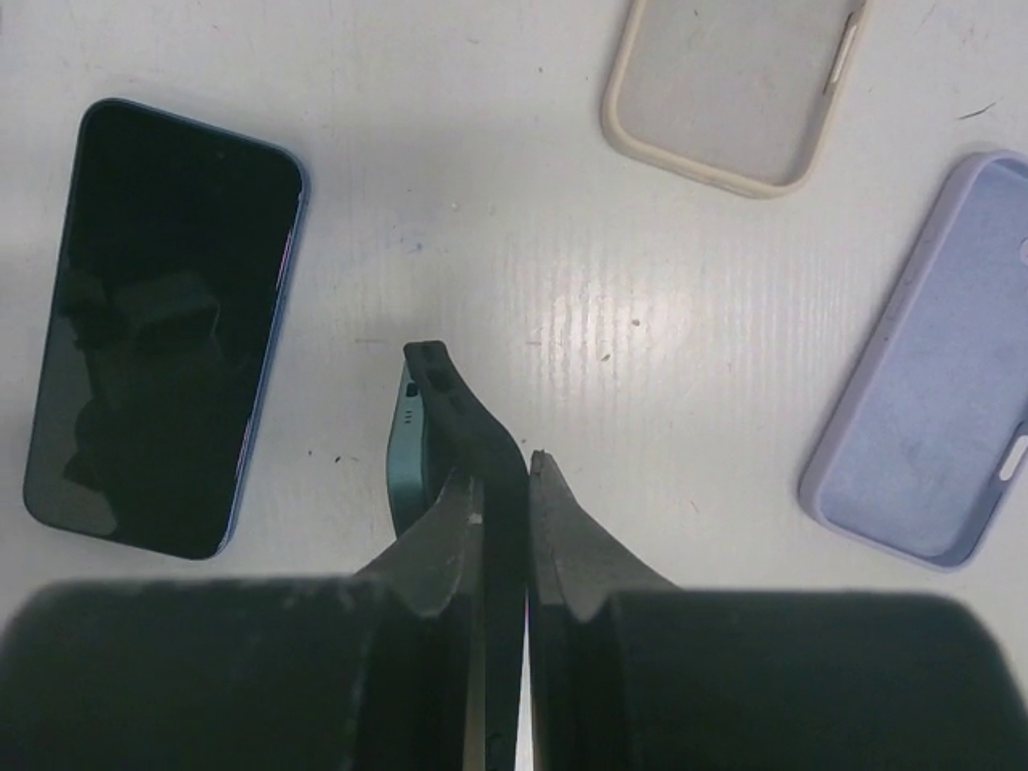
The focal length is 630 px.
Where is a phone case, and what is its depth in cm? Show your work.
Location: (723, 87)
Edges: (623, 41), (833, 106)
Apparent size = √((833 - 623)² + (106 - 41)²) = 220 px
Physical size ≈ 7.7 cm
Distance = focal length × physical size / apparent size = 630 × 7.7 / 220 = 22.1 cm
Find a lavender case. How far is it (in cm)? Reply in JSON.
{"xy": [916, 461], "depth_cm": 24.4}
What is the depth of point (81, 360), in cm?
20.9
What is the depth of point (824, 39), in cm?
21.3
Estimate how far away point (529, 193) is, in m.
0.22
